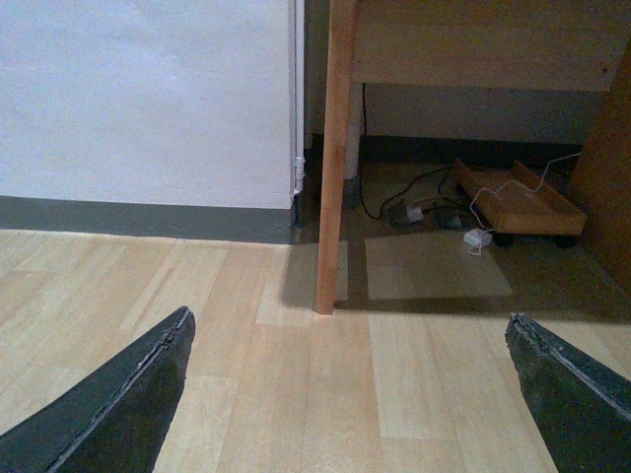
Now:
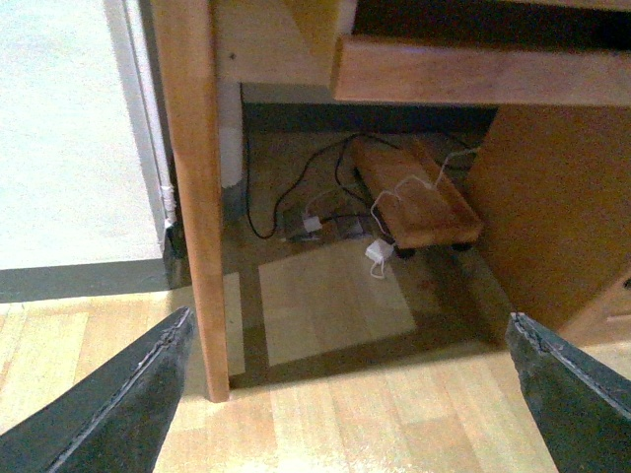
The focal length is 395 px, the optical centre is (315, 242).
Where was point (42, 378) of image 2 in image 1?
hidden
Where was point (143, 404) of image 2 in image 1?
on the gripper
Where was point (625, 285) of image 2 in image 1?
out of view
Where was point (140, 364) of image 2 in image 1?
on the gripper
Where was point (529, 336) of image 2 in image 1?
on the gripper
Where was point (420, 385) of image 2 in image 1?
out of view
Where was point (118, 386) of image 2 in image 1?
on the gripper
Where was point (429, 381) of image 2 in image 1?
out of view
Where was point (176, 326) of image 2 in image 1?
on the gripper
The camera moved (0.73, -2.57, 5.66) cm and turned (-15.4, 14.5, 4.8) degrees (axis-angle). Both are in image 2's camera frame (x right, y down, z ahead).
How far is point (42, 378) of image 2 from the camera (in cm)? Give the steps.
Same point in image 1: hidden, so can't triangulate
Estimated depth ≈ 75.5 cm
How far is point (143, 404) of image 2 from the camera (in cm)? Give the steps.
Same point in image 1: it moves with the camera, so can't triangulate
Estimated depth ≈ 7.7 cm
